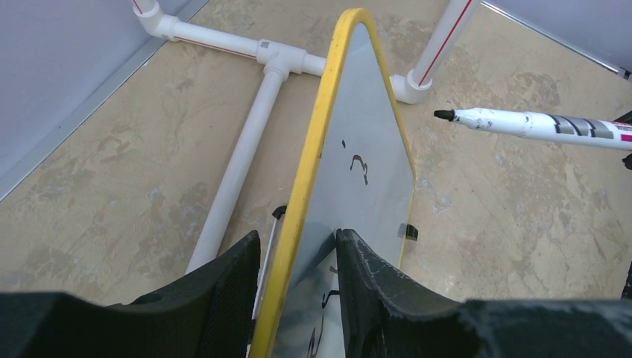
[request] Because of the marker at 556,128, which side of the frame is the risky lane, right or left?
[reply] Right
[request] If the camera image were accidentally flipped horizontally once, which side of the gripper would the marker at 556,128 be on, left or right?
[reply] Left
